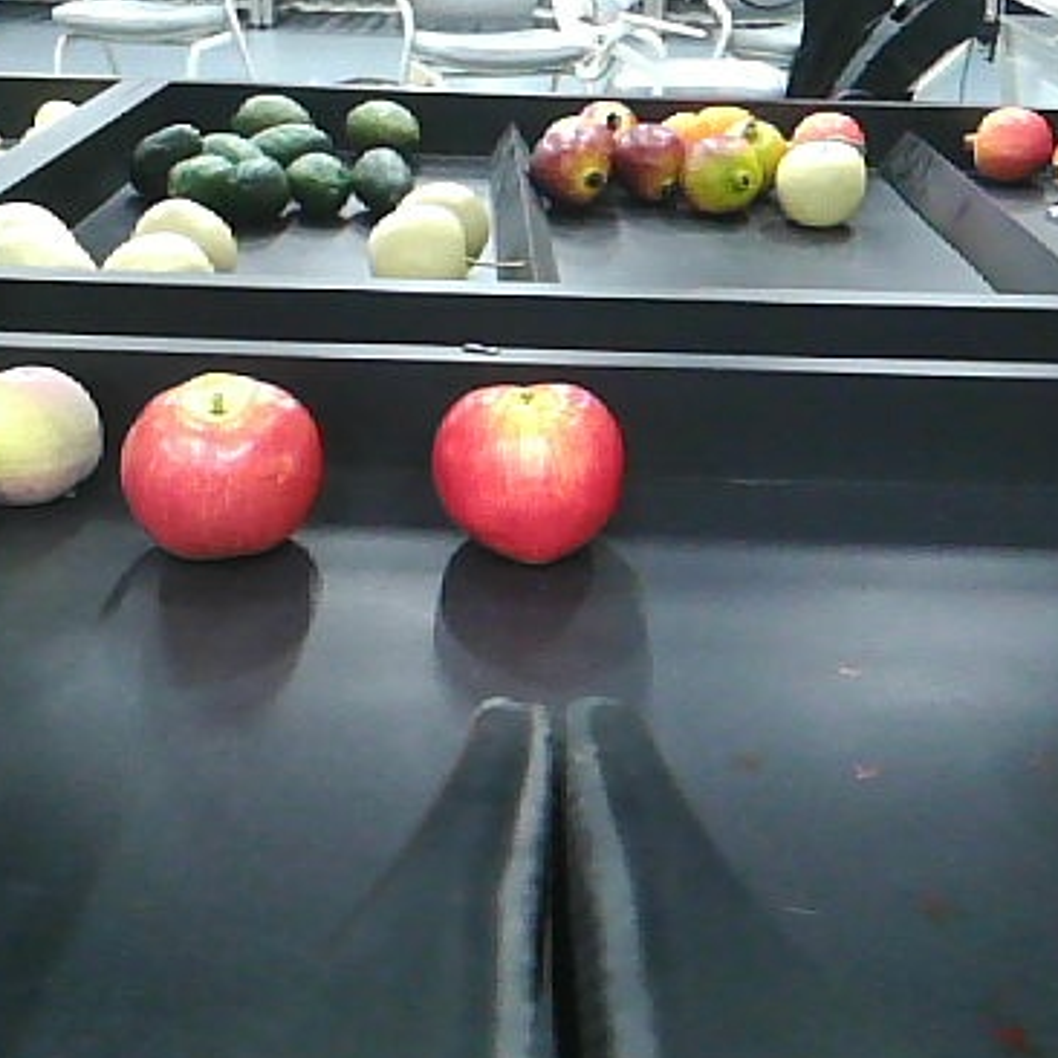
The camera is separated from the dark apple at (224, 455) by 69 cm.
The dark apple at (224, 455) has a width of 10 cm.
